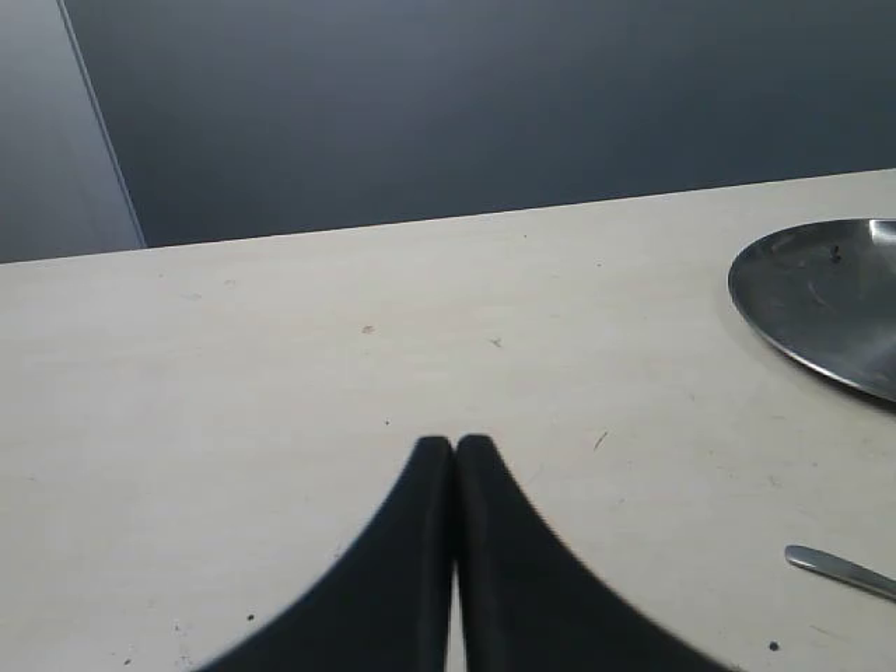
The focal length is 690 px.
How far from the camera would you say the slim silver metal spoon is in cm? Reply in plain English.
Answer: The slim silver metal spoon sits about 31.4 centimetres away.
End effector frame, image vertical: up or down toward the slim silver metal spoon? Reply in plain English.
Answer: It has to go down to point at the slim silver metal spoon.
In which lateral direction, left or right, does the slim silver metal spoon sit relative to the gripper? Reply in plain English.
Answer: Right, that's it.
